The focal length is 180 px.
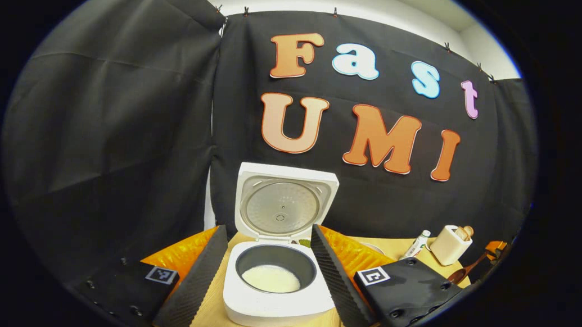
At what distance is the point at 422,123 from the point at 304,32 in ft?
2.47

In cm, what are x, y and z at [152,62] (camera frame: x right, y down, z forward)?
(-48.0, -41.1, 39.8)

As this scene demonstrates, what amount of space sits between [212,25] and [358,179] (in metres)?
1.20

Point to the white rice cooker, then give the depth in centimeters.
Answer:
(277, 282), 41.6 centimeters

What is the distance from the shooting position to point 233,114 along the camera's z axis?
867 millimetres

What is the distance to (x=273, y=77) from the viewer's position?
0.76 meters

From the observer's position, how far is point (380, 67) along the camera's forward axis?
2.120 feet

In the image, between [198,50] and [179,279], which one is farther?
[198,50]

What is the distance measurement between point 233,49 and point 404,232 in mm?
1452

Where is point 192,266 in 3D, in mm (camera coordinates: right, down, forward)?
(-56, 72, 80)

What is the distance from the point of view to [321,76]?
71.3 cm

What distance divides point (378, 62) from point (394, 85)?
0.15 meters

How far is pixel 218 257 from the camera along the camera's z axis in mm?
117

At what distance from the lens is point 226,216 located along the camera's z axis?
1.06 m

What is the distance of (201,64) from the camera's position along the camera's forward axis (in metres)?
0.68

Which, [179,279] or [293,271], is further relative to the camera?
[293,271]

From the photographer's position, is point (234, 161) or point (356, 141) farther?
point (234, 161)

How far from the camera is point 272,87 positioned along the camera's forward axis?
2.544 feet
